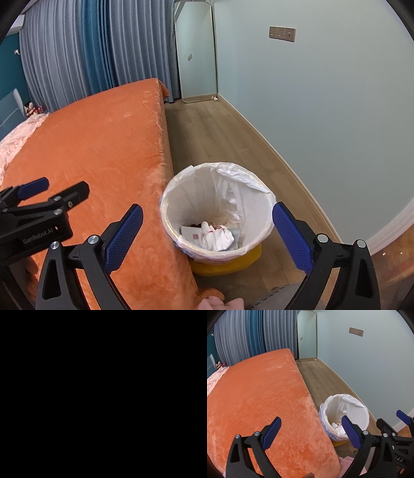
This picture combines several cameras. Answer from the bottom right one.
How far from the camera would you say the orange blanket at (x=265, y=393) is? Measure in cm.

Roughly 45.4 cm.

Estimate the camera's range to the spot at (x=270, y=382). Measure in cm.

I'd say 53.2 cm.

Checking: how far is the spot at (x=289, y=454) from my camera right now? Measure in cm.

23.0 cm from the camera.

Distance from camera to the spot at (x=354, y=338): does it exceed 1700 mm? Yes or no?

No.

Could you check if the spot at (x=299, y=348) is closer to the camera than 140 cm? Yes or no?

No.

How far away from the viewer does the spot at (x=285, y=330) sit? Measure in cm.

Approximately 130.6 cm.

